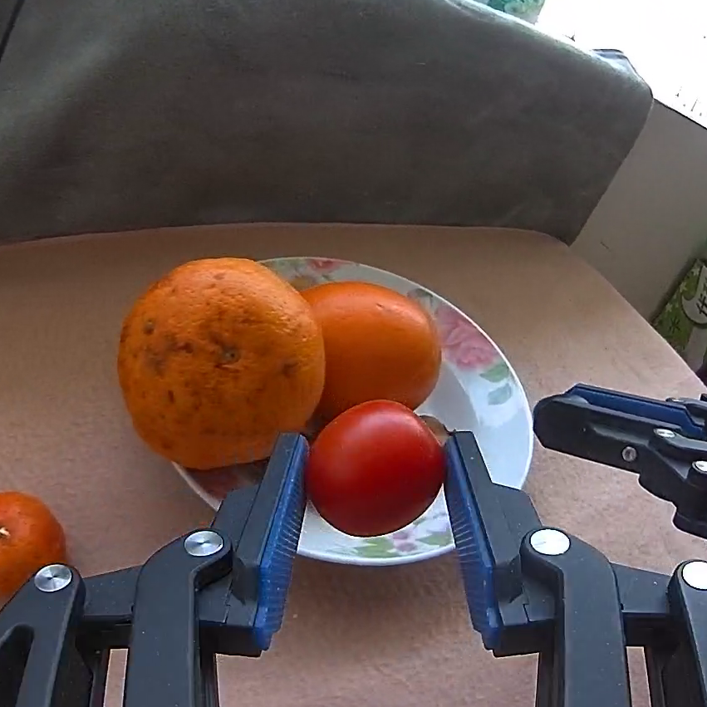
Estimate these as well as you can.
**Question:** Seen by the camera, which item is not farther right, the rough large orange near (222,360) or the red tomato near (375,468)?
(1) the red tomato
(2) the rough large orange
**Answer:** 2

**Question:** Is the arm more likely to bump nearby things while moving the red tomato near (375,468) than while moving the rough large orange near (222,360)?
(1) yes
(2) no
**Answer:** 2

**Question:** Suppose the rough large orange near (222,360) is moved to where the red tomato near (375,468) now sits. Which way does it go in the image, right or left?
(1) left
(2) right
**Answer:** 2

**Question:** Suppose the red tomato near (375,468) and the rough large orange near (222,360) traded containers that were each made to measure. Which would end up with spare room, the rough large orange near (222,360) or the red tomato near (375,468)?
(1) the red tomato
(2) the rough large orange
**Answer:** 1

